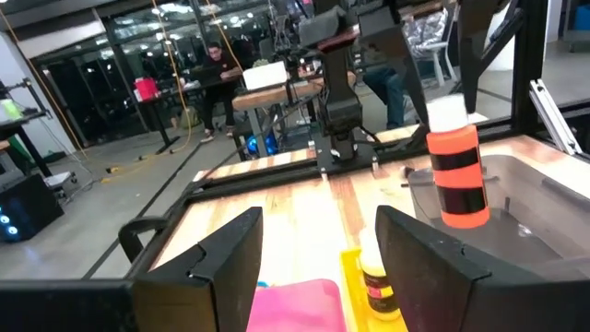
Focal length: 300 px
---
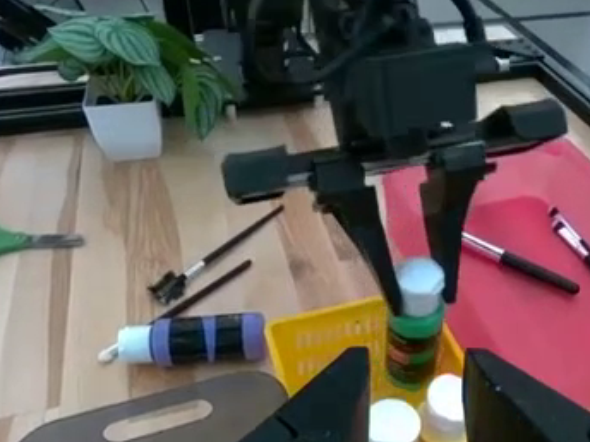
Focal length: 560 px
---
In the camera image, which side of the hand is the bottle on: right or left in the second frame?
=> right
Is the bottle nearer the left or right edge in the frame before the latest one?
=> right
